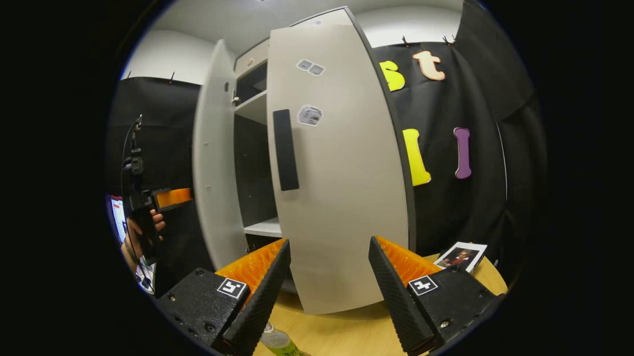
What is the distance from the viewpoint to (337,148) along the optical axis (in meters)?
0.320

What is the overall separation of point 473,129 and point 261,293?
1178mm

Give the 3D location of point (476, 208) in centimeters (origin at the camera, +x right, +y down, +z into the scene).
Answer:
(88.4, 18.2, 77.8)

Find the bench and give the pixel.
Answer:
(347, 334)

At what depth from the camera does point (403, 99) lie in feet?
2.931

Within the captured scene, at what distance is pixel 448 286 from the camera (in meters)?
0.061

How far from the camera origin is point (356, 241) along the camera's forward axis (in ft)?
1.019

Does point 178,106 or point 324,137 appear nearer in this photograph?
point 324,137

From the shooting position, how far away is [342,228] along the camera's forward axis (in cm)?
31.3

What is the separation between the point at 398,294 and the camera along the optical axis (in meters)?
0.074

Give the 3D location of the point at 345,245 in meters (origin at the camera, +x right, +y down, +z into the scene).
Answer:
(0.050, 0.131, 0.311)

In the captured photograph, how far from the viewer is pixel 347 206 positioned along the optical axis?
0.315 m

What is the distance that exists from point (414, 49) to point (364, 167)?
3.828 ft

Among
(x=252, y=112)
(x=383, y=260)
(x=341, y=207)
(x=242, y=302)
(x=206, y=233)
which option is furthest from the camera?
(x=252, y=112)

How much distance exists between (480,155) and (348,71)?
0.936m

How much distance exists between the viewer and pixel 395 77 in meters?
0.894

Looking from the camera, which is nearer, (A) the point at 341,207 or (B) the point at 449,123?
(A) the point at 341,207

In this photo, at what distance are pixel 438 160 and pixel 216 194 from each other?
1006mm
